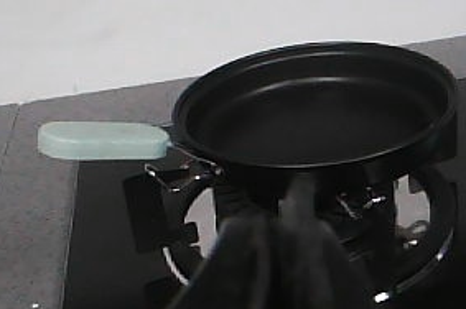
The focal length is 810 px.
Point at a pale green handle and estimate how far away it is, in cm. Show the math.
Position in the image: (61, 138)
Endpoints: (38, 141), (168, 141)
Apparent size = 168 - 38 = 130 px
Real size ≈ 6.4 cm
Depth = focal length × real size / apparent size = 810 × 6.4 / 130 = 39.9 cm
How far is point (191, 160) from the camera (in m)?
0.445
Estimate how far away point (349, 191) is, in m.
0.417
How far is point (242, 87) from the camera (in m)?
0.533
